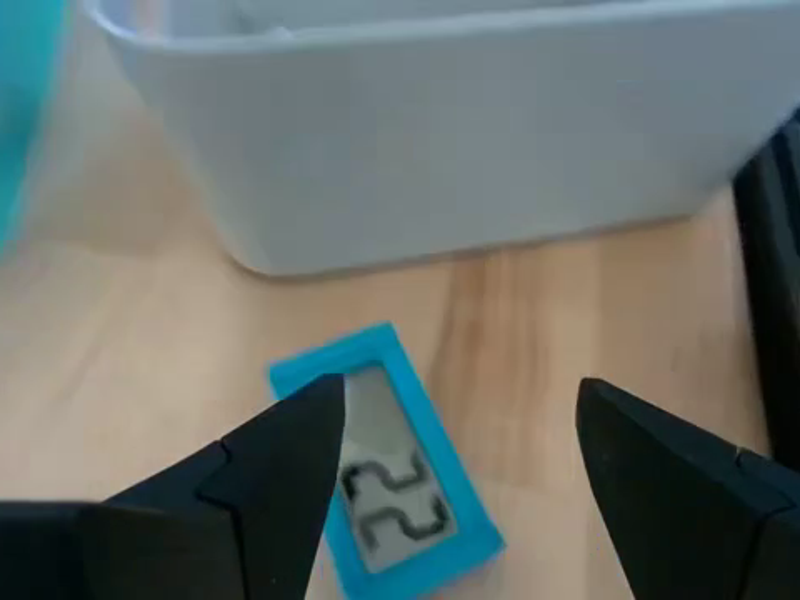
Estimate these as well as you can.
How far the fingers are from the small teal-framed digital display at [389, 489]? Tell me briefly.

roughly 3.0 centimeters

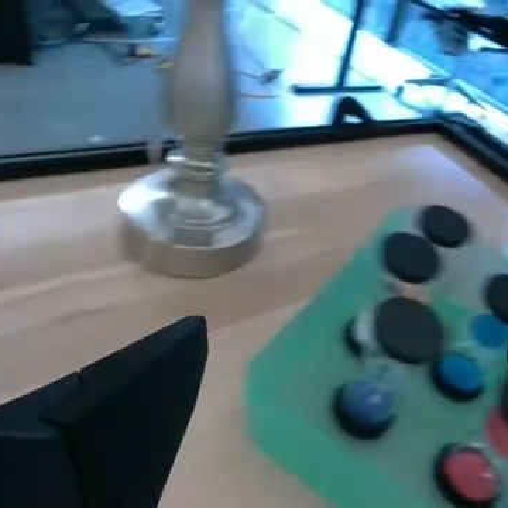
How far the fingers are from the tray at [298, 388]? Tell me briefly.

roughly 24.1 centimeters

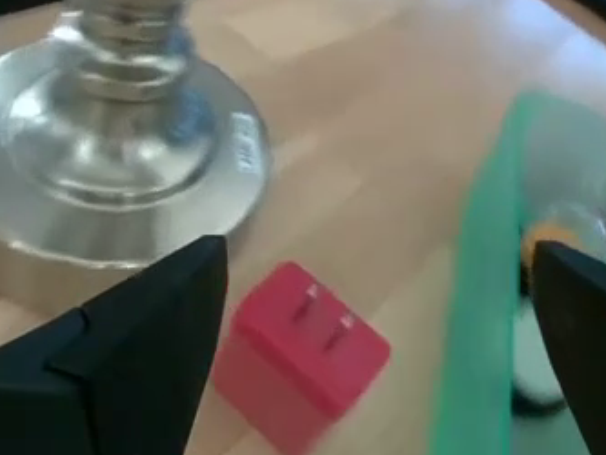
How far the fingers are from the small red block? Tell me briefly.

roughly 7.7 centimeters

